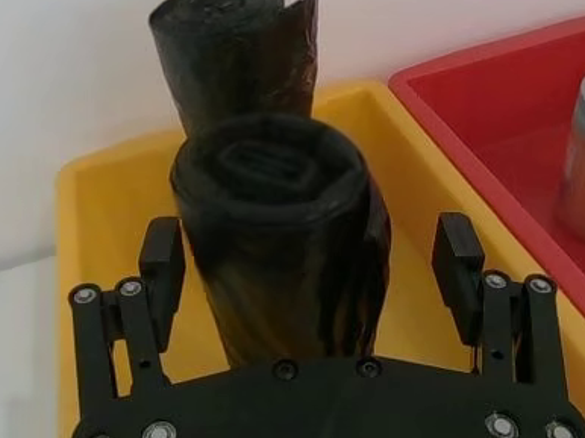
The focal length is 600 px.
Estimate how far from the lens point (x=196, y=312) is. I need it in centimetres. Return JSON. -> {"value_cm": 31.8}
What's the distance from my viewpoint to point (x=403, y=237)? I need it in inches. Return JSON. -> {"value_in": 13.5}
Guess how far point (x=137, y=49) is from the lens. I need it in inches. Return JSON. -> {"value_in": 12.2}
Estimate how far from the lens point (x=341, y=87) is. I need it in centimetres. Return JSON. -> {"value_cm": 34.6}
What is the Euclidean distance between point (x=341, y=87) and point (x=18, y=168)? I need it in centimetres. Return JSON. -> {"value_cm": 18.6}
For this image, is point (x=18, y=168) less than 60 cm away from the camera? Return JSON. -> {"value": true}
